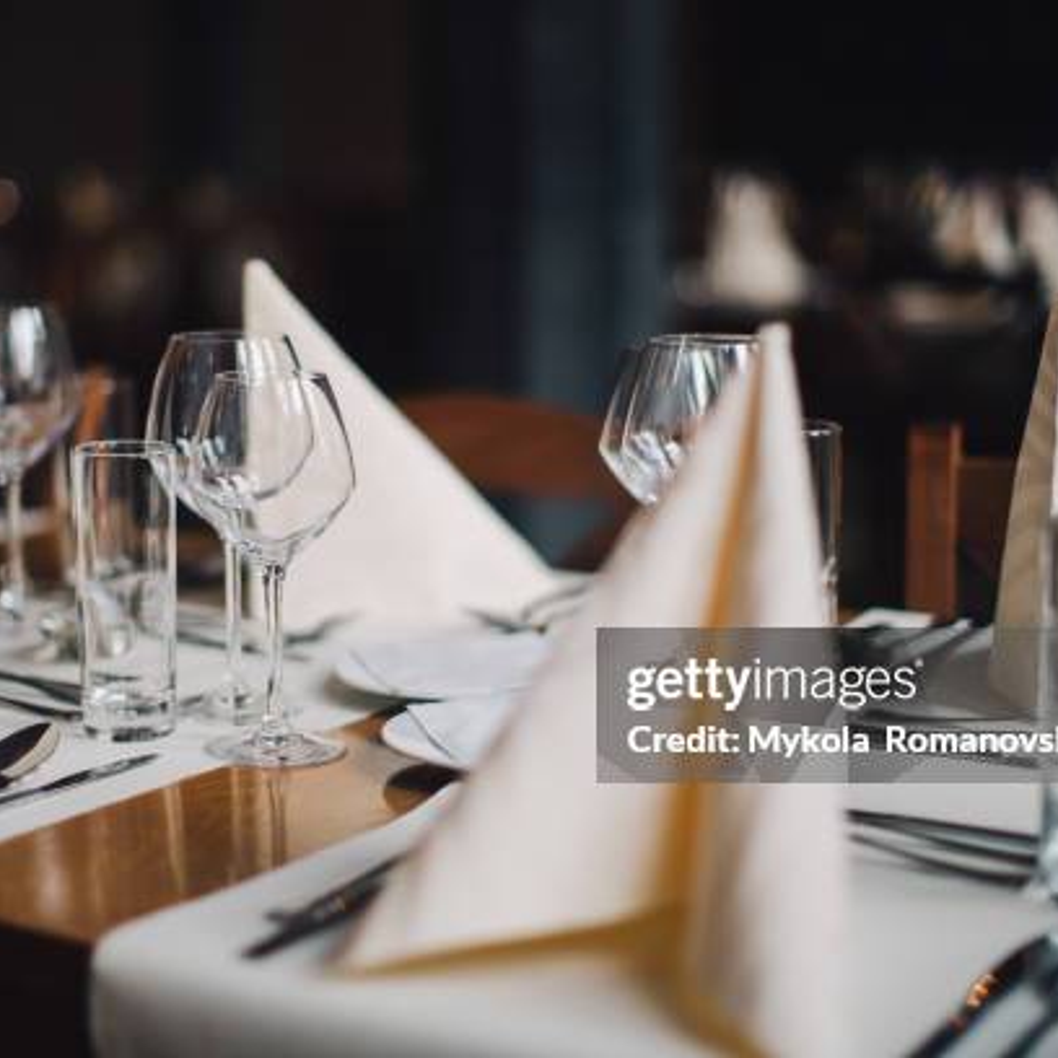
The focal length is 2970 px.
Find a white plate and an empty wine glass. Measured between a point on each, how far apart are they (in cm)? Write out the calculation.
White plate: pixel (442, 665), depth ≈ 168.4 cm
Empty wine glass: pixel (270, 517), depth ≈ 152.6 cm
Gap across the image ≈ 12.1 cm
Depth gap = 168.4 - 152.6 = 15.8 cm
Straight-line distance = sqrt(gap across the image^2 + depth gap^2) = sqrt(12.1^2 + 15.8^2) = 19.9 cm
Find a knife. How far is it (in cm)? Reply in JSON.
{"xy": [14, 799], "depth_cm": 144.6}
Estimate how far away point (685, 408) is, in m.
1.607
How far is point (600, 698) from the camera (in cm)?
128.3
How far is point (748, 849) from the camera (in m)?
1.204
